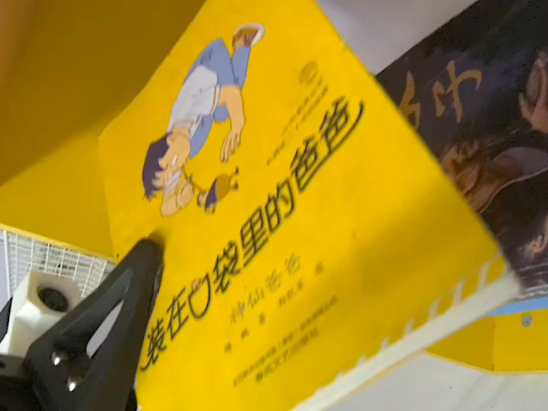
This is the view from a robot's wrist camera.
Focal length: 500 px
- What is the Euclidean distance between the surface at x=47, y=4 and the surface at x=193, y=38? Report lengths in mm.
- Just about 119 mm.
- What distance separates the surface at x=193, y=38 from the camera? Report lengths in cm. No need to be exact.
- It's 27 cm away.
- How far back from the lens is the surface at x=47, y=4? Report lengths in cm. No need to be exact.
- Close to 33 cm.
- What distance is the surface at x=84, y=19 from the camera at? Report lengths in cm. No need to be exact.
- The depth is 33 cm.
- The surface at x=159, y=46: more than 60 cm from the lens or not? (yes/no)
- No
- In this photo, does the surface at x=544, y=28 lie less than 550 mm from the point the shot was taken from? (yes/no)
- Yes
